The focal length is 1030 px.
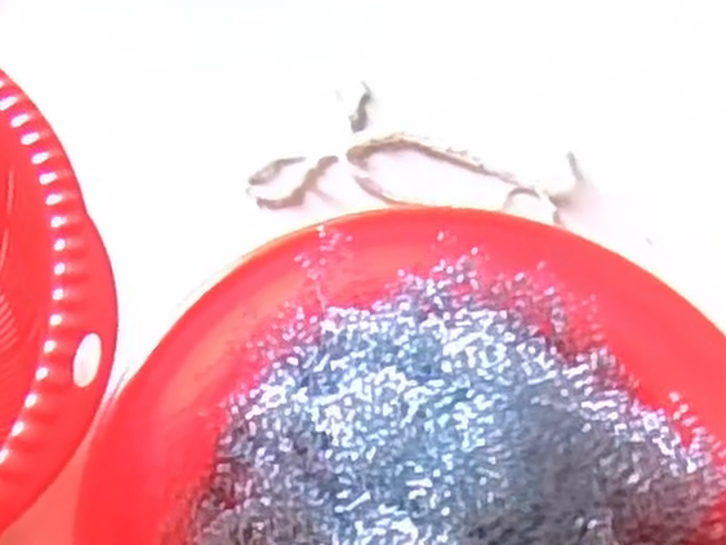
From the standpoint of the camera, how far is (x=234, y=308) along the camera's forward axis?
35.9 cm

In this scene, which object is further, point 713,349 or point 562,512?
point 713,349

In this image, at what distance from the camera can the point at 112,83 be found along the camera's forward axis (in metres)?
0.44

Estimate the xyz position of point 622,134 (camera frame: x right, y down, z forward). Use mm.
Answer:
(110, -58, 439)

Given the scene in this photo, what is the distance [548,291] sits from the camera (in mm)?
374

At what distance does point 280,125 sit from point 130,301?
10.4 centimetres

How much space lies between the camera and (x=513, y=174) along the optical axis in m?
0.42

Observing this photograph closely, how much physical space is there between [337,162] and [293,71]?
5.8 centimetres

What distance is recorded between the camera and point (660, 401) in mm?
365

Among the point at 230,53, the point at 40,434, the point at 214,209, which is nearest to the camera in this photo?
the point at 40,434

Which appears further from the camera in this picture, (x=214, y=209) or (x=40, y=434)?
(x=214, y=209)

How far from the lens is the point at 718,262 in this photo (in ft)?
1.33

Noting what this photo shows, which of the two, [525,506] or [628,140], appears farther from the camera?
[628,140]

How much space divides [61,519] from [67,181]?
105 mm

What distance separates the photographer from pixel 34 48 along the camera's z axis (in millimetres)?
440

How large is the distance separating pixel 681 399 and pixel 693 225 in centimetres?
8.4

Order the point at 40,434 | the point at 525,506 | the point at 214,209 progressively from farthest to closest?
the point at 214,209 → the point at 525,506 → the point at 40,434

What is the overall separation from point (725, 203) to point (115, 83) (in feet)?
0.85

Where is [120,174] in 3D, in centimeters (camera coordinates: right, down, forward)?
(-9.5, -3.8, 40.4)

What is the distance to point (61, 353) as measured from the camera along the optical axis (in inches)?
10.68

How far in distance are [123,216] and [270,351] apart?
0.09 meters

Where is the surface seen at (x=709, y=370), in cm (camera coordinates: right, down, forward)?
(12.1, 3.4, 36.2)

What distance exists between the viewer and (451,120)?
0.43 m
